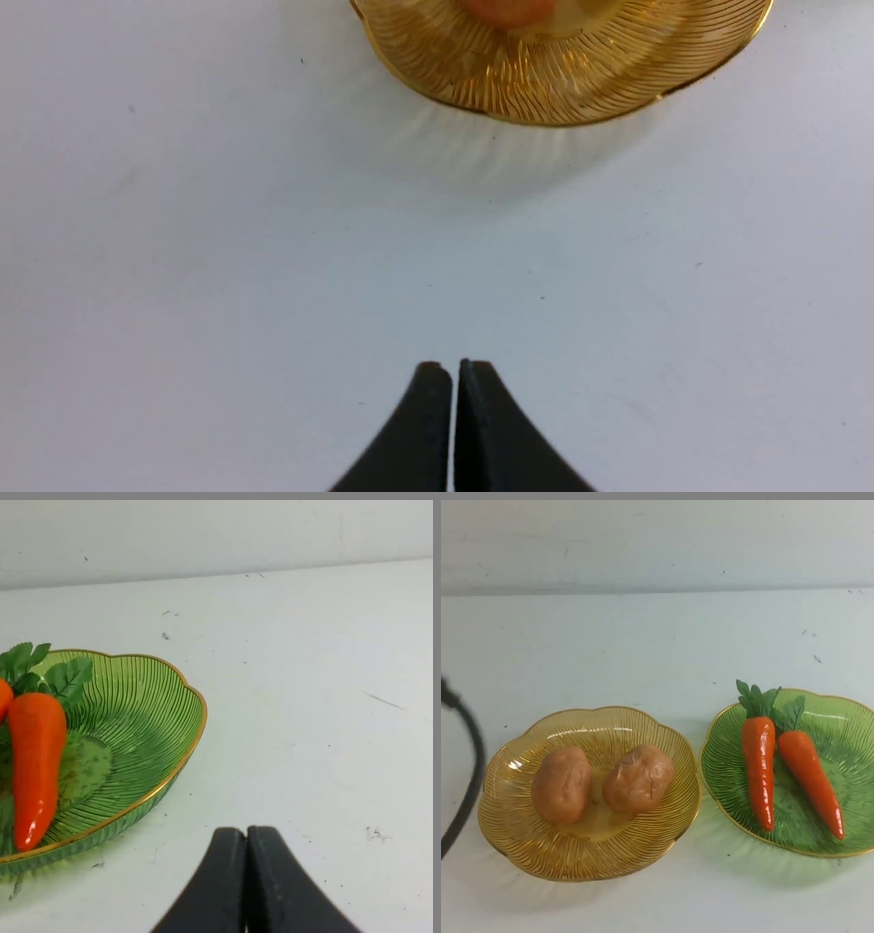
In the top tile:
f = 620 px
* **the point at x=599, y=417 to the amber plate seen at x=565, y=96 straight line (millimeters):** 178
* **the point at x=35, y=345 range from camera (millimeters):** 374
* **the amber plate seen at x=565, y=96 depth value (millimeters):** 344
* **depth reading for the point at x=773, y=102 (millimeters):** 359
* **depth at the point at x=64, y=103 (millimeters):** 404
